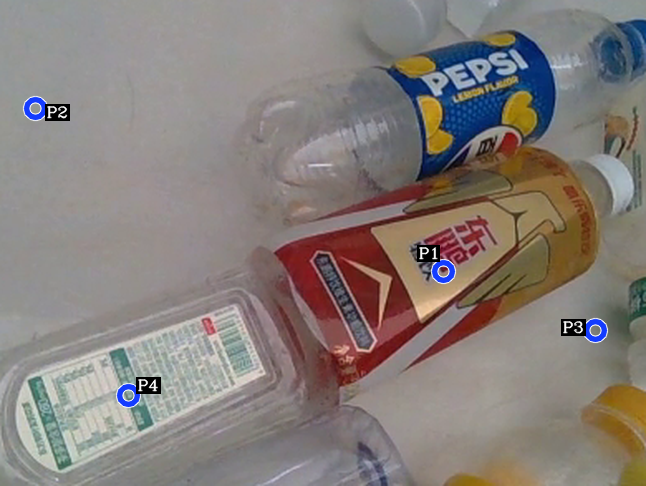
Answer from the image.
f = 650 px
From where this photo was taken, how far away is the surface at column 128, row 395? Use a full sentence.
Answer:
The scene depth at the surface at column 128, row 395 is 7.8 in.
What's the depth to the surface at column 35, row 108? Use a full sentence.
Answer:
In this image, the depth of the surface at column 35, row 108 is roughly 11.3 in.
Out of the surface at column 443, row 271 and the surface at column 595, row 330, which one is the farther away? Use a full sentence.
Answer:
Of the surface at column 443, row 271 and the surface at column 595, row 330, the one farther from the camera is the surface at column 595, row 330.
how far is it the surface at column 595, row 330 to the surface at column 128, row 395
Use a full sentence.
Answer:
Measured point to point, the surface at column 595, row 330 and the surface at column 128, row 395 are 9.1 in apart.
